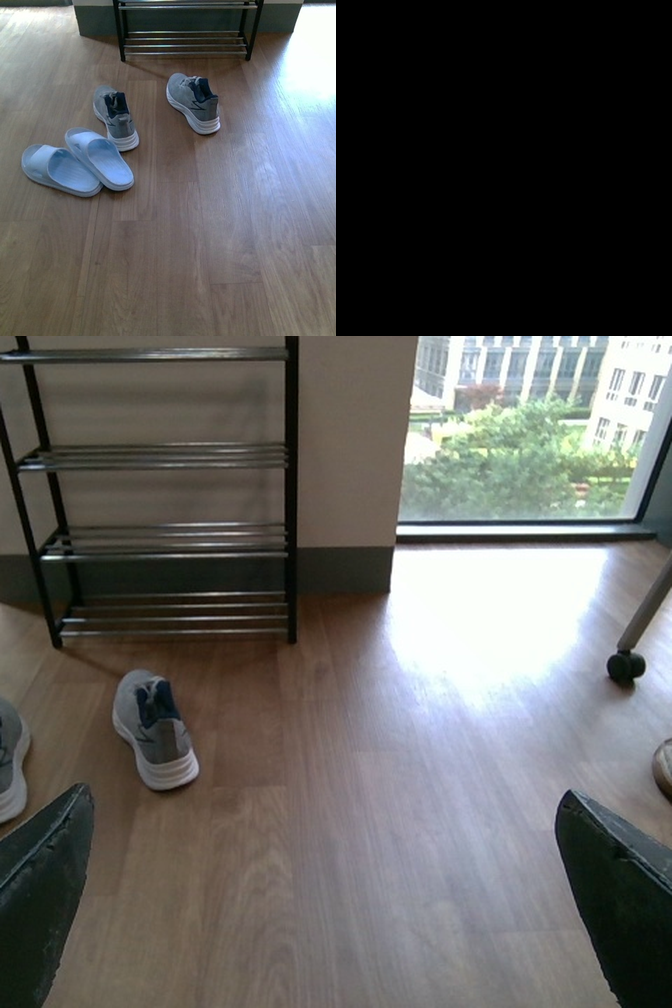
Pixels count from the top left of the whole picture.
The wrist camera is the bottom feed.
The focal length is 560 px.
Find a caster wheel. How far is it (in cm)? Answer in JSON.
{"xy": [626, 669], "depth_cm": 102.2}
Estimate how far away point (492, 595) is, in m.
1.342
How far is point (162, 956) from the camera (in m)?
0.605
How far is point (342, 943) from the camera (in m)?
0.616
